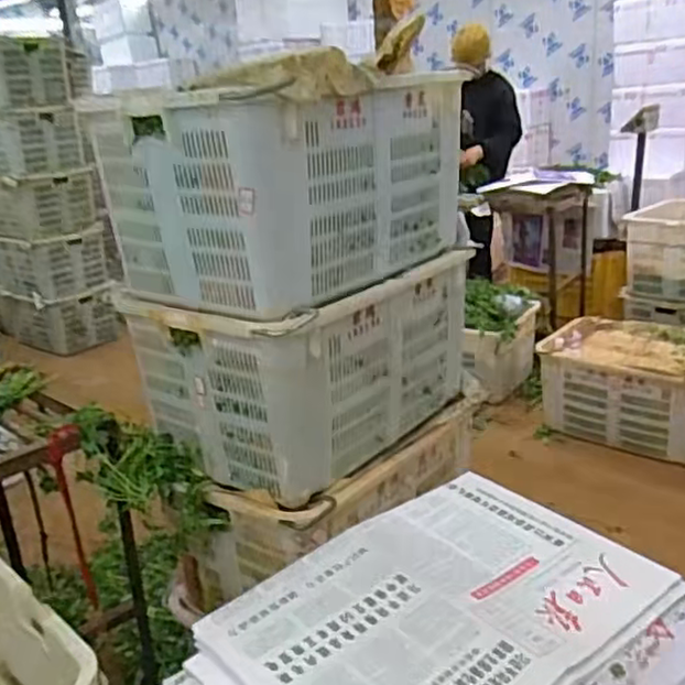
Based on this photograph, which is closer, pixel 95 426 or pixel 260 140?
pixel 260 140

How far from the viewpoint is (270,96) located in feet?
3.409

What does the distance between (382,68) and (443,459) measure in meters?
0.849

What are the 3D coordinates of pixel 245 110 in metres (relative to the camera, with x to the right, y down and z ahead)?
(-0.138, -0.328, 1.036)

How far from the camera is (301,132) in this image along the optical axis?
113.0cm

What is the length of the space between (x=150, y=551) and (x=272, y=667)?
64.76 inches

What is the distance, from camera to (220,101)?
103.9 cm

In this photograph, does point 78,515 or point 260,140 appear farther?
point 78,515

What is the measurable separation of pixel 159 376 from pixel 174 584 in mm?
559

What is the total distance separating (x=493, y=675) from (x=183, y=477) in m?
0.885

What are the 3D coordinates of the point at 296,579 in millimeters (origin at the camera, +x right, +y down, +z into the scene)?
(-45, 236, 727)

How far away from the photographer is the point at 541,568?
2.413ft

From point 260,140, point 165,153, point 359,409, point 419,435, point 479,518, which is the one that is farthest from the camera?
point 419,435

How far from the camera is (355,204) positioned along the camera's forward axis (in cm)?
128.1

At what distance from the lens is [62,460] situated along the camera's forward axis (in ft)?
4.820

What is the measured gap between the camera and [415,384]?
1534 mm

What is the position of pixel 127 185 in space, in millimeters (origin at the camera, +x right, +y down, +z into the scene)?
(-371, -271, 1263)

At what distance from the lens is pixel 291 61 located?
1075 mm

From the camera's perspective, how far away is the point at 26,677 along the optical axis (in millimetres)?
1196

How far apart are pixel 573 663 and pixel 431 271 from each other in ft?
3.221

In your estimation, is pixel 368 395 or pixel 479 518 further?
pixel 368 395

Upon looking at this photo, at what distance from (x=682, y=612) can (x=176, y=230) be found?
92.5 centimetres

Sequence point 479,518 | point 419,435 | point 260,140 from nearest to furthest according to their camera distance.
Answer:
point 479,518 → point 260,140 → point 419,435
